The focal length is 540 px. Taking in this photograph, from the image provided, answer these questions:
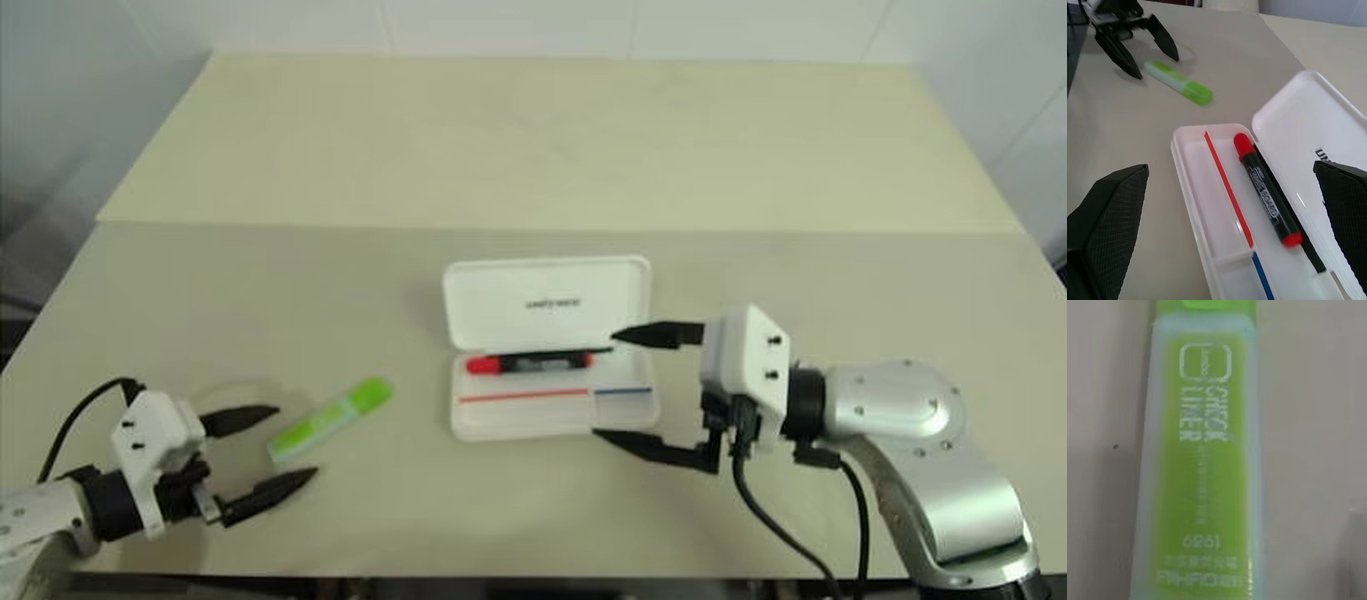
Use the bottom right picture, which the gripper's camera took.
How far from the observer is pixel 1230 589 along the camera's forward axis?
3.48 inches

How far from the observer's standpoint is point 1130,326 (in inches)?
5.61

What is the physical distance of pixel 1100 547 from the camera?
11.0 centimetres

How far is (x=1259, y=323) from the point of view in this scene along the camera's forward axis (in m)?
0.145

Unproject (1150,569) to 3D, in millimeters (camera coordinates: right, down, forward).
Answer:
(-11, 21, 90)

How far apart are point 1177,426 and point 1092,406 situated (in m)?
0.034

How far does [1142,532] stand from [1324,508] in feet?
0.138

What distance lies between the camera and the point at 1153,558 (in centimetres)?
9.1

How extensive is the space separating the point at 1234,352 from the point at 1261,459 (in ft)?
0.083

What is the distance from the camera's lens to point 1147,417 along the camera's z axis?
4.30 inches

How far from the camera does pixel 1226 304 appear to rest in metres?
0.122

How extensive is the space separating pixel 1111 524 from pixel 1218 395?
36 mm

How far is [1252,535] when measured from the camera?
9.5cm

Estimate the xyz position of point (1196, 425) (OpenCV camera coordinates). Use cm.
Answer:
(-0.4, -0.5, 10.5)

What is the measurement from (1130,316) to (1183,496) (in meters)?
0.066

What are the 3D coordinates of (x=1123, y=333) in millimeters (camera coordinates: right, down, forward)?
(-25, -30, 141)

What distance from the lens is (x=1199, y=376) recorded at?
11.2 centimetres
